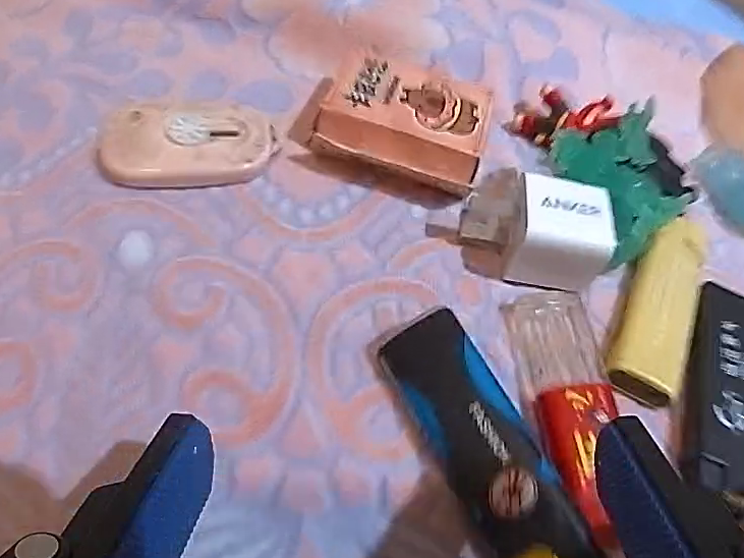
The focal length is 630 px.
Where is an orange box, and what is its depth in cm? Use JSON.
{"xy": [400, 118], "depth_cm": 19.7}
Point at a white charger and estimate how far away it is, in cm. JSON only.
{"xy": [537, 225], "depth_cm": 17.2}
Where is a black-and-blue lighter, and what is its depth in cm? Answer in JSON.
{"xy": [487, 454], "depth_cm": 13.9}
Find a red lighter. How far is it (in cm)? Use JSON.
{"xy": [563, 393], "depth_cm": 15.7}
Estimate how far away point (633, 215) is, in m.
0.18
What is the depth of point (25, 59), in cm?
20.3
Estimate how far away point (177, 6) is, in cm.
23.7
